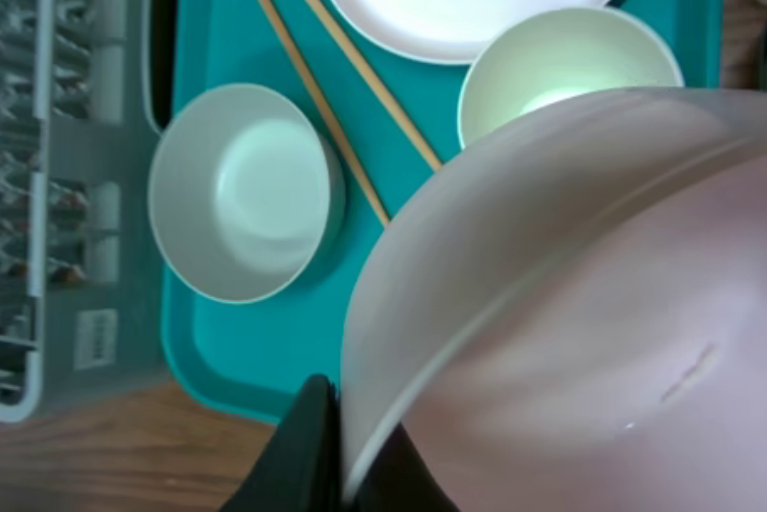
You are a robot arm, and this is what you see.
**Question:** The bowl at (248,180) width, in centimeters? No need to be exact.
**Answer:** 12cm

